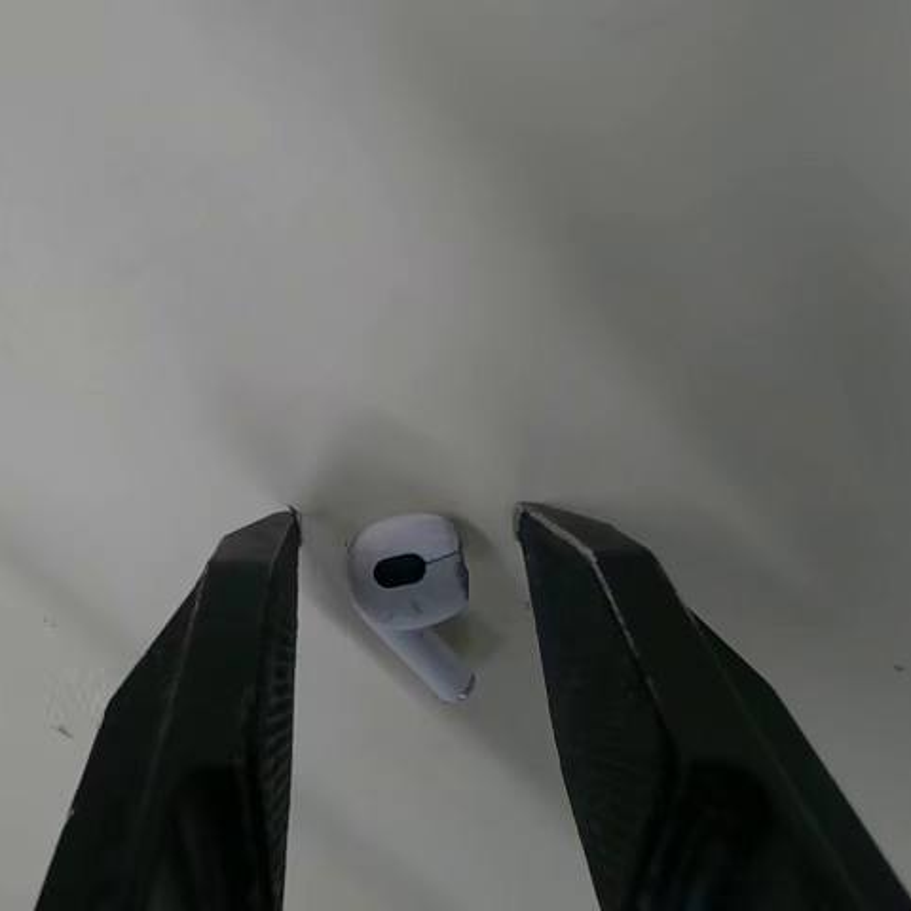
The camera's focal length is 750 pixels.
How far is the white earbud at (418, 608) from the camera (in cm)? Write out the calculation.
True span ≈ 1.4 cm
Edges: (361, 612), (463, 606)
Span in pixels = sqrt((463 - 361)^2 + (612 - 606)^2) = 102 px
Distance = focal length * true span / span in pixels = 750 * 1.4 / 102 = 10.3 cm
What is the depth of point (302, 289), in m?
0.10
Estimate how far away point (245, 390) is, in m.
0.10
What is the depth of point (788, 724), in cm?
6.3
